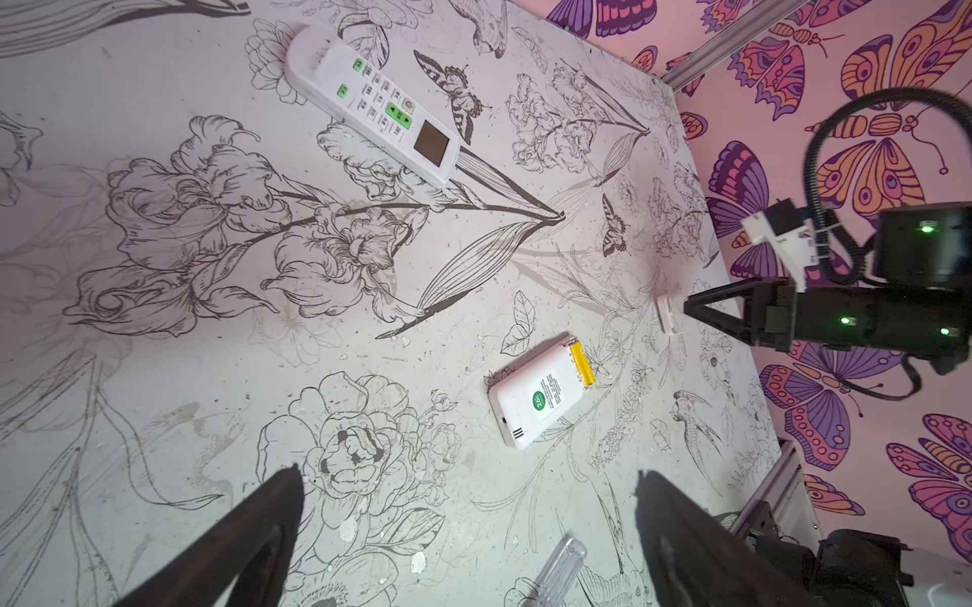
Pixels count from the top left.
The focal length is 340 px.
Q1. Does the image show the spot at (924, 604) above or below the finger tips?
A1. below

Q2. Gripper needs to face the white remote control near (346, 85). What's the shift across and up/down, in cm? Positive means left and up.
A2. +9.0, +10.6

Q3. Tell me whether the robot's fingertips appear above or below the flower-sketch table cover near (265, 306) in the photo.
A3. below

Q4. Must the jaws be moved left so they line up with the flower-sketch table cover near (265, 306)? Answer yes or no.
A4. yes

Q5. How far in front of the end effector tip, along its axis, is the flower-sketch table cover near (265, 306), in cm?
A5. 13.3

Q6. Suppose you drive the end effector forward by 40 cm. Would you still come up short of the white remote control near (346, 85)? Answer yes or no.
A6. no

